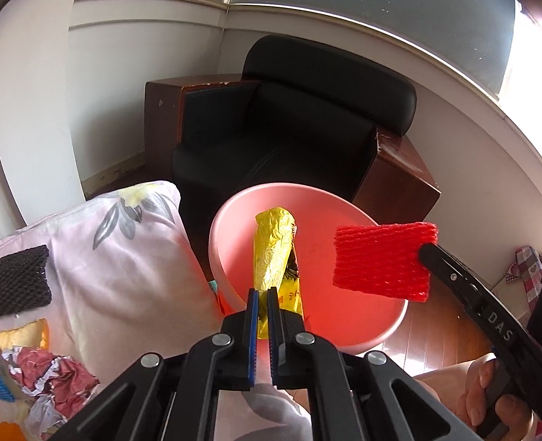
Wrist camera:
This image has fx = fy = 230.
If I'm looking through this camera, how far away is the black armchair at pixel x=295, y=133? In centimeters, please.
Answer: 92.7
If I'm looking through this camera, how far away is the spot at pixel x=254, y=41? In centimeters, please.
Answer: 105.2
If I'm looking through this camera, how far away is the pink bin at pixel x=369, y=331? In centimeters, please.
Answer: 20.3
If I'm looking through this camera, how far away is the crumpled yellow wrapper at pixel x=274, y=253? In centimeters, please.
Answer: 14.4
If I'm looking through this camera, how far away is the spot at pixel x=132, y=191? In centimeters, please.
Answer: 24.5
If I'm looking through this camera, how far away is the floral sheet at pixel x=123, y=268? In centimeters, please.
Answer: 18.9
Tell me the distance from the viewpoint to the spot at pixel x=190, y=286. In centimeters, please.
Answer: 19.2
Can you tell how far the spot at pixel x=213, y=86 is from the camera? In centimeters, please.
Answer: 66.5
